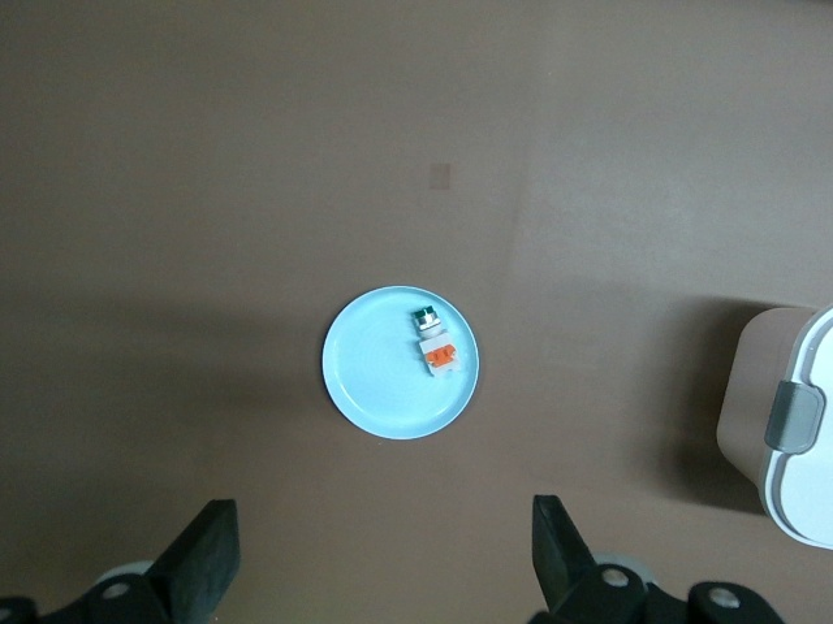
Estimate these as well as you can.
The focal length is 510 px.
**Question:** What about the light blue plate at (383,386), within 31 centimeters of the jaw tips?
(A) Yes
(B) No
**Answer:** B

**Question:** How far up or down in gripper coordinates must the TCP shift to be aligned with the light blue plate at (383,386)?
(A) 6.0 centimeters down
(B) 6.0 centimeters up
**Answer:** A

